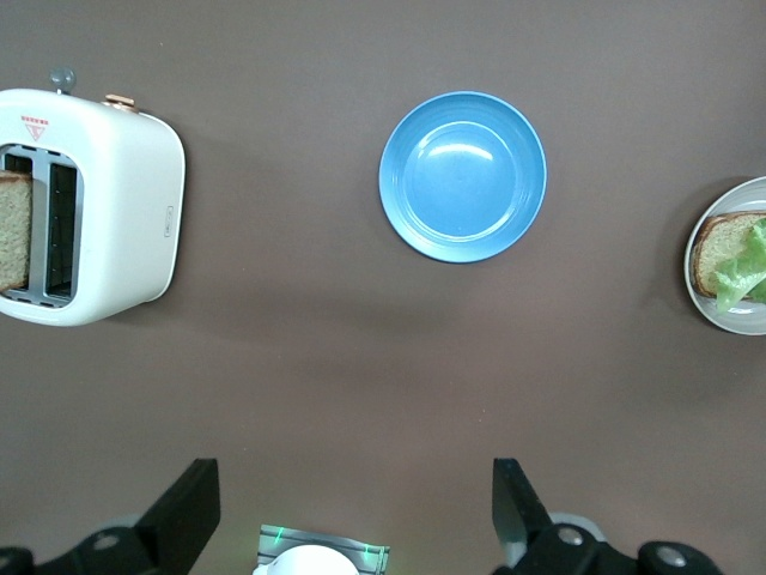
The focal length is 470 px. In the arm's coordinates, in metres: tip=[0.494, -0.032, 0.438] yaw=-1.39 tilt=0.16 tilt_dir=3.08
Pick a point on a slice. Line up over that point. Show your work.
Slice: pixel (14, 185)
Spot straight below the gripper: (392, 256)
Error right in the picture ≈ -0.338 m
Error up in the picture ≈ 0.100 m
Picture right, in the arm's axes = (cos(yaw), sin(yaw)) = (cos(-1.39), sin(-1.39)) = (0.180, -0.984)
Picture up, in the arm's axes = (-sin(yaw), cos(yaw)) = (0.984, 0.180)
Move = error right × picture right + error up × picture up = -0.338 × (0.180, -0.984) + 0.100 × (0.984, 0.180) = (0.038, 0.351) m
New position = tip + move = (0.494, -0.032) + (0.038, 0.351) = (0.532, 0.319) m
Distance to move = √(0.038² + 0.351²) = 0.353 m
Already lined up (within 0.02 m)? 0.353 ≥ 0.02, so no
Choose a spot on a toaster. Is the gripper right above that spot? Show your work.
Toaster: pixel (104, 162)
Spot straight below the gripper: (392, 256)
Error right in the picture ≈ -0.263 m
Error up in the picture ≈ 0.120 m
Picture right, in the arm's axes = (cos(yaw), sin(yaw)) = (cos(-1.39), sin(-1.39)) = (0.180, -0.984)
Picture up, in the arm's axes = (-sin(yaw), cos(yaw)) = (0.984, 0.180)
Move = error right × picture right + error up × picture up = -0.263 × (0.180, -0.984) + 0.120 × (0.984, 0.180) = (0.071, 0.280) m
New position = tip + move = (0.494, -0.032) + (0.071, 0.280) = (0.565, 0.248) m
Distance to move = √(0.071² + 0.280²) = 0.289 m
Lined up (within 0.02 m)? 0.289 ≥ 0.02, so no
